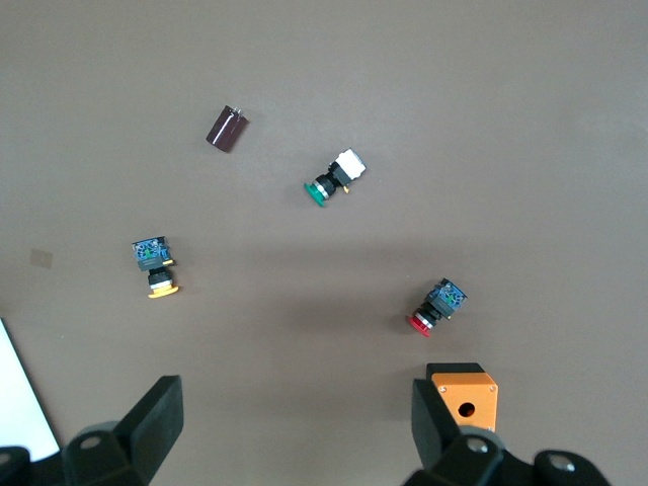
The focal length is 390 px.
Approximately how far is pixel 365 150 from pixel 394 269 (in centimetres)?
16.6

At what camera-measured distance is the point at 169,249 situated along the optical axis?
0.538 m

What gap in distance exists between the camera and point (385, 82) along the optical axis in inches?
19.74

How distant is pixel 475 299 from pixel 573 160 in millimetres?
225

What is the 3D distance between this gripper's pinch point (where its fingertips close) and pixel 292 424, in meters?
0.463

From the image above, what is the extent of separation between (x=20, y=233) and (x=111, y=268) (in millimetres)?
133

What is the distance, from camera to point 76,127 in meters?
0.513

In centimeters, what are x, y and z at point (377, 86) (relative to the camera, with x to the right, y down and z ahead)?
(6.5, -20.3, 50.2)

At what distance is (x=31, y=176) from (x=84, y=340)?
238 mm

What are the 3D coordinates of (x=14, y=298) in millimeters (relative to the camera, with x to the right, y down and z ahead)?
(-442, 76, 550)

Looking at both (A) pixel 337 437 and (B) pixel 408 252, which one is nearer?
(B) pixel 408 252

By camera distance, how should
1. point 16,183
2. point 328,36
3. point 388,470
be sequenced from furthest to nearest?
point 388,470 → point 16,183 → point 328,36

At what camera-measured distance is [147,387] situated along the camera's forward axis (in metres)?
0.570

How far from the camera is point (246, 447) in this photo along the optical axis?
58.3 cm

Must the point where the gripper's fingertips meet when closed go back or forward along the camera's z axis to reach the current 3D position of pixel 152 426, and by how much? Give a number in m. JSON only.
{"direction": "back", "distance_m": 0.040}

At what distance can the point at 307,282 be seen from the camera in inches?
21.37

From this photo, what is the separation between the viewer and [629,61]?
0.496 metres

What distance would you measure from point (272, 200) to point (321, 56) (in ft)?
0.641

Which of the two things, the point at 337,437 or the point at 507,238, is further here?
the point at 337,437

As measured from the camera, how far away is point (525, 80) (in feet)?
1.640

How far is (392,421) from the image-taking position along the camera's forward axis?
0.574 m

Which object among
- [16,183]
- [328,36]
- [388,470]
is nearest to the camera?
[328,36]

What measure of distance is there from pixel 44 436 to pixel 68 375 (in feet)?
0.322

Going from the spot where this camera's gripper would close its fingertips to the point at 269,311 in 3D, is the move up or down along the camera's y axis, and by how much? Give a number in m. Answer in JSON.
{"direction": "down", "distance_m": 0.034}

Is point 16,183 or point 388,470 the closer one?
point 16,183

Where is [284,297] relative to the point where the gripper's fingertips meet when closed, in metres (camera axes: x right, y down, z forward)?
(-0.048, 0.013, 0.383)

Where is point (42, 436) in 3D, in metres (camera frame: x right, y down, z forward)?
(-0.417, 0.282, 0.569)
